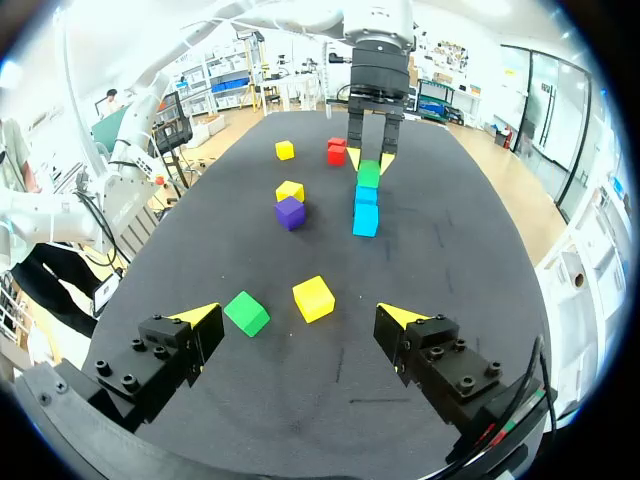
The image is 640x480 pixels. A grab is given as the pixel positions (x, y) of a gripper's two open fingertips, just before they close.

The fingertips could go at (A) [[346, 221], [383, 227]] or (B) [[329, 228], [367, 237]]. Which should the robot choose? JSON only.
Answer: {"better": "A", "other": "finger_hits_object"}

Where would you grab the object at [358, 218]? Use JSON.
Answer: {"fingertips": [[346, 222], [383, 227]]}

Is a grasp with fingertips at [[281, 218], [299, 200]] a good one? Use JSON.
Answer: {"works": false, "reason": "too_narrow"}

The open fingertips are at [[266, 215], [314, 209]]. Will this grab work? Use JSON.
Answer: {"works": true}

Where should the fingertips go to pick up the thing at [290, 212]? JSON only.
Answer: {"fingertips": [[275, 198], [308, 220]]}

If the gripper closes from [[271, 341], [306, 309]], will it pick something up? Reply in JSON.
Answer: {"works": false, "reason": "misses"}

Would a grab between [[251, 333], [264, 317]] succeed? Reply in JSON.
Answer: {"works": false, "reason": "too_narrow"}

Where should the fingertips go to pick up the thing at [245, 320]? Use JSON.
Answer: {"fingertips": [[236, 293], [270, 344]]}

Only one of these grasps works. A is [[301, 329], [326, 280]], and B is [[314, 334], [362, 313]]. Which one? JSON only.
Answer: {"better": "A", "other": "misses"}

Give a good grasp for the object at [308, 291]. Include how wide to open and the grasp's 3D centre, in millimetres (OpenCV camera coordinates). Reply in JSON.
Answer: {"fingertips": [[290, 314], [335, 293]], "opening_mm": 52, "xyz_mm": [8, 72, 208]}

